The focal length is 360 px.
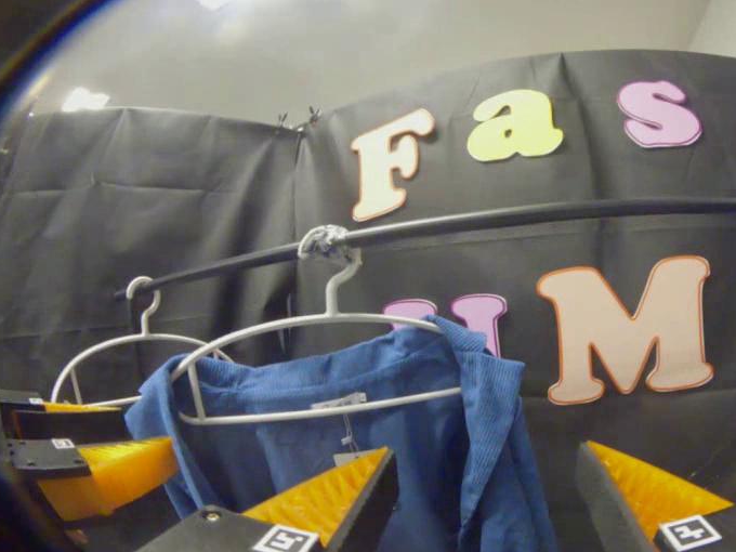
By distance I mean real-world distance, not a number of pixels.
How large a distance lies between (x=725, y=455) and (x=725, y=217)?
1.949 ft

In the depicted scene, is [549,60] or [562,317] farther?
[549,60]

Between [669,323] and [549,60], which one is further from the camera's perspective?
[549,60]

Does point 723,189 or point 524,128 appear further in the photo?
point 524,128

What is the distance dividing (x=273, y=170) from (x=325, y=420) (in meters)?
1.028

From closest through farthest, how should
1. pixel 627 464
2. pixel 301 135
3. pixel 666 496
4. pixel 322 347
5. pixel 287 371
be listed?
pixel 666 496 < pixel 627 464 < pixel 287 371 < pixel 322 347 < pixel 301 135

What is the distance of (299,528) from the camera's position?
7.7 centimetres

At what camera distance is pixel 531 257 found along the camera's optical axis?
0.639 metres

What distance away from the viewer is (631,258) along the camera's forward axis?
517mm

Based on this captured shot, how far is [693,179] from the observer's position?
0.449 meters

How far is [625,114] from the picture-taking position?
56.3 cm

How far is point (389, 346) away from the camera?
0.324 meters

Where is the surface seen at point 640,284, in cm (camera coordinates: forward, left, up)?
(49.9, -50.0, -0.6)

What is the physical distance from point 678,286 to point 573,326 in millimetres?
234

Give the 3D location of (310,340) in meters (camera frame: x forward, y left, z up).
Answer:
(0.985, 0.175, -0.203)

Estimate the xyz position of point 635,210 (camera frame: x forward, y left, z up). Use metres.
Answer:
(0.232, -0.226, 0.074)

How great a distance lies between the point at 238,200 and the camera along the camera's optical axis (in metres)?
0.998

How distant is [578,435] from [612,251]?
1.464ft

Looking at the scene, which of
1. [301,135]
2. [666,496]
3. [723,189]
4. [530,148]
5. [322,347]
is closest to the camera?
[666,496]

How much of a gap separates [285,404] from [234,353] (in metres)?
0.616

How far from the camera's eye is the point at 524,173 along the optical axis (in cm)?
68.3

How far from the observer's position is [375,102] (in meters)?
1.026

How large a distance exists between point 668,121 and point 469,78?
22.33 inches
